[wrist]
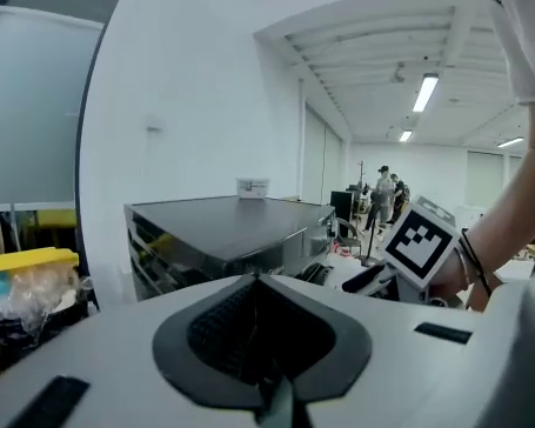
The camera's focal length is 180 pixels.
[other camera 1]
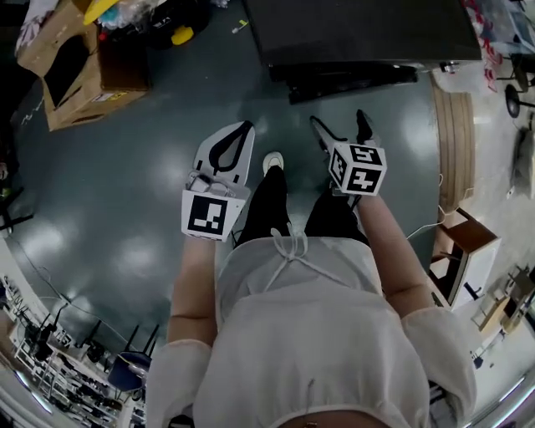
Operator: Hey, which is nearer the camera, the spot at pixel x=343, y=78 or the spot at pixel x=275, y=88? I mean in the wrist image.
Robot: spot at pixel x=275, y=88
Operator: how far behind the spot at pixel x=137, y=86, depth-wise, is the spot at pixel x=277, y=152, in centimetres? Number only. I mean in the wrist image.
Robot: 127
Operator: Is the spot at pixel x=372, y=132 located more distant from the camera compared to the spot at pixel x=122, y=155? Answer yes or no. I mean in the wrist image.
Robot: Yes.
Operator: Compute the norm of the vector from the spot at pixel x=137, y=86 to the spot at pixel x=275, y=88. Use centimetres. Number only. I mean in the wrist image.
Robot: 140
